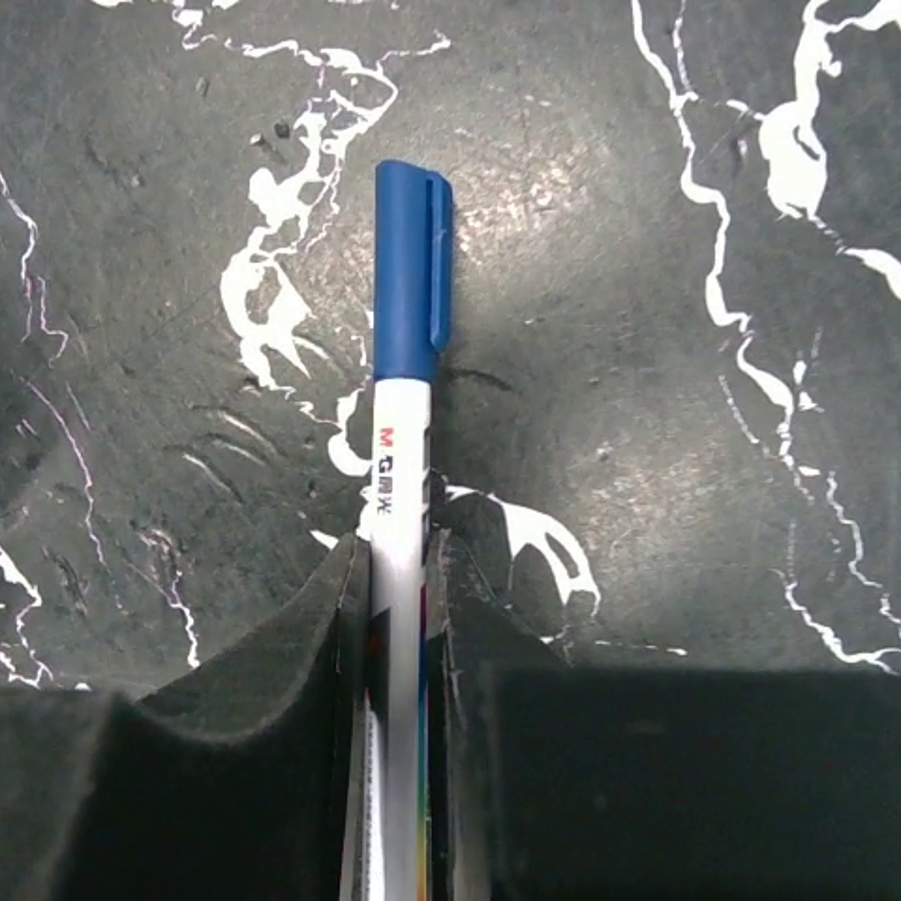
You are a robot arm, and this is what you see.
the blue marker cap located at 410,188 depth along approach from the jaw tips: 1.9 in.
